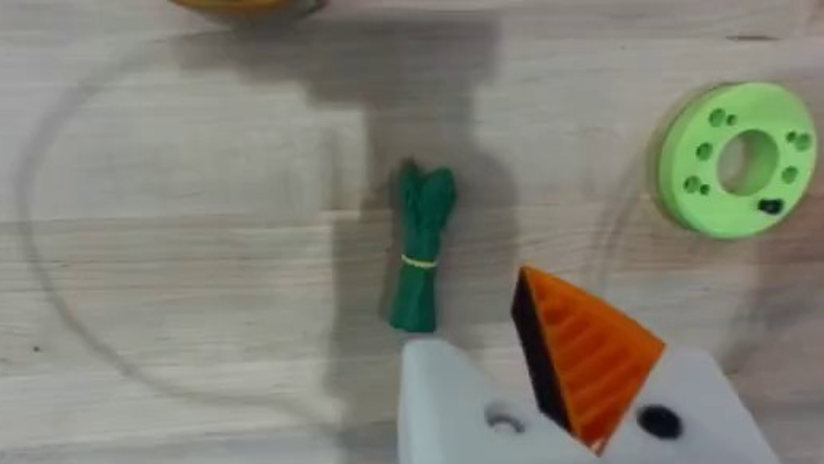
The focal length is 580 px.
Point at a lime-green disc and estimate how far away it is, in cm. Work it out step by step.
Location: (754, 113)
Endpoints: (659, 160), (815, 160)
Size in pixels = 815 - 659 = 156 px
Actual size ≈ 9.2 cm
Distance from the camera = focal length * actual size / size in pixels = 580 * 9.2 / 156 = 34.2 cm
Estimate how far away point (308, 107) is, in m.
0.33
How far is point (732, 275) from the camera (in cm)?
37.6
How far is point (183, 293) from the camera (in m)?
0.34
